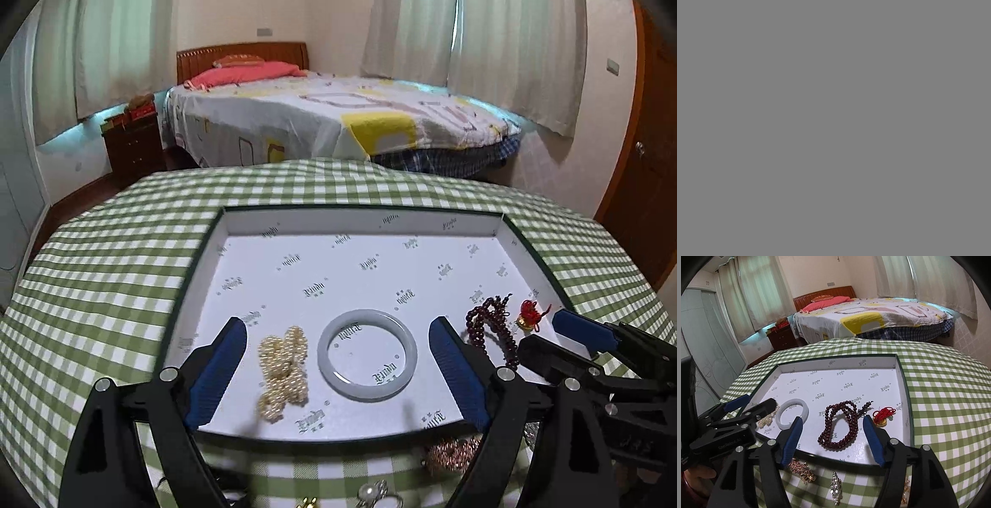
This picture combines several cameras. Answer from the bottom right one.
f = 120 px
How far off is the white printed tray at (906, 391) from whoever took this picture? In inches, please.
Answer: 5.8 in
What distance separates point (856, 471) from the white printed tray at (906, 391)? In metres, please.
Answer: 0.128 m
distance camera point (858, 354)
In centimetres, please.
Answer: 24.5 cm
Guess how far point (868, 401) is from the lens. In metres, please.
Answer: 0.193 m
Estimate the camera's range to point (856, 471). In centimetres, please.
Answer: 12.0 cm
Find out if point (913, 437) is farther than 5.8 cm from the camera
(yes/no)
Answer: Yes
